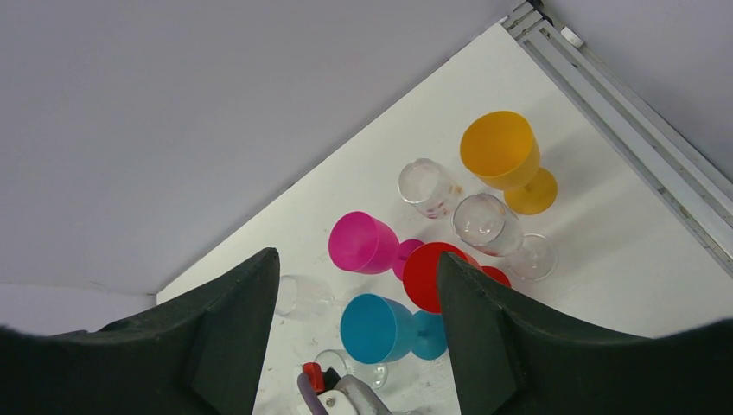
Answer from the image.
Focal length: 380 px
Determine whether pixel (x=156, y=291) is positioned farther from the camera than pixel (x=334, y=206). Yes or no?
yes

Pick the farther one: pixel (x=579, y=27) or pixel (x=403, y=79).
pixel (x=403, y=79)

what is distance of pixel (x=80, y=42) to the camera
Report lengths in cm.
49.9 centimetres

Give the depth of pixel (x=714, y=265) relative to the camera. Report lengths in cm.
41.2 centimetres

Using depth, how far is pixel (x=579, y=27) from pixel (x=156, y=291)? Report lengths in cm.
117.7 centimetres

